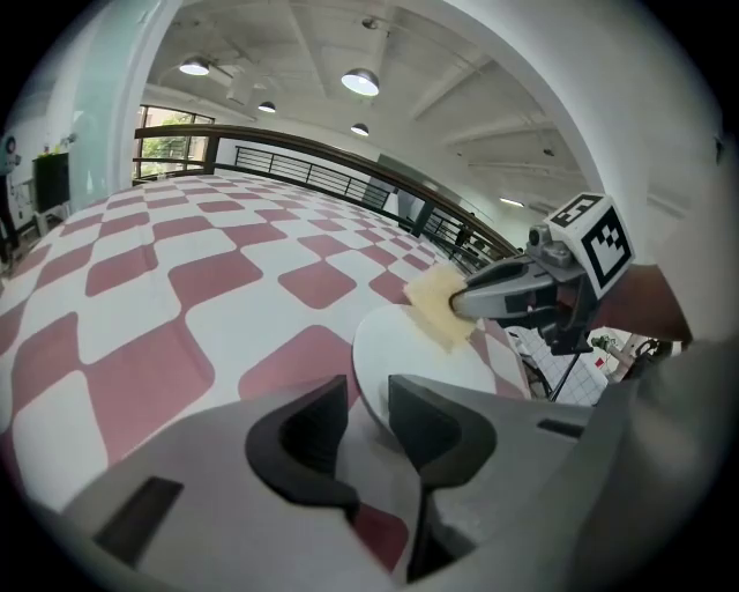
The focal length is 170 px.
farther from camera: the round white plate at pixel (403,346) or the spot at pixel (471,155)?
The spot at pixel (471,155)
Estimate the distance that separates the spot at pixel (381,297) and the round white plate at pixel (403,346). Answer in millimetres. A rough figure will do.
75 mm
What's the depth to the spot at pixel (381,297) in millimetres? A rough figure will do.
217 mm
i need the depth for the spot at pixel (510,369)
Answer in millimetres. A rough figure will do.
202 mm
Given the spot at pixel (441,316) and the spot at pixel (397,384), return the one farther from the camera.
The spot at pixel (441,316)
